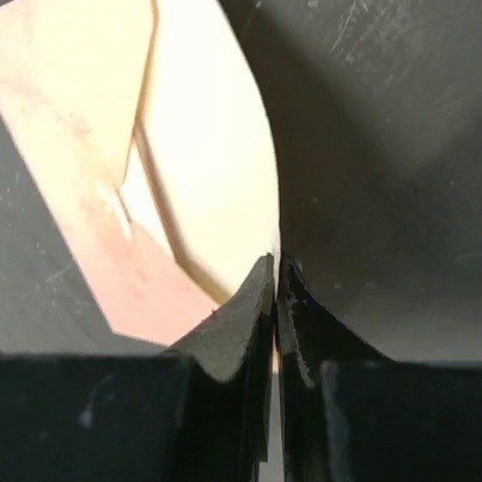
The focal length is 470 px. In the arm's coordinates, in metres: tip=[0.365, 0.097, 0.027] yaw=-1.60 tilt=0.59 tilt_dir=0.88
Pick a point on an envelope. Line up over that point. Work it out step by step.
Envelope: at (114, 71)
Going straight down, the gripper lands at: (290, 249)
Offset right in the picture ≈ -0.065 m
Offset up in the picture ≈ 0.051 m
Picture right, in the arm's axes = (cos(yaw), sin(yaw)) = (cos(-1.60), sin(-1.60)) = (-0.029, -1.000)
Picture up, in the arm's axes = (-sin(yaw), cos(yaw)) = (1.000, -0.029)
Move = offset right · picture right + offset up · picture up = -0.065 · (-0.029, -1.000) + 0.051 · (1.000, -0.029) = (0.053, 0.064) m
Goal = tip + move = (0.365, 0.097) + (0.053, 0.064) = (0.418, 0.161) m
Distance to move = √(0.053² + 0.064²) = 0.083 m
Already lined up (within 0.02 m)? 0.083 ≥ 0.02, so no
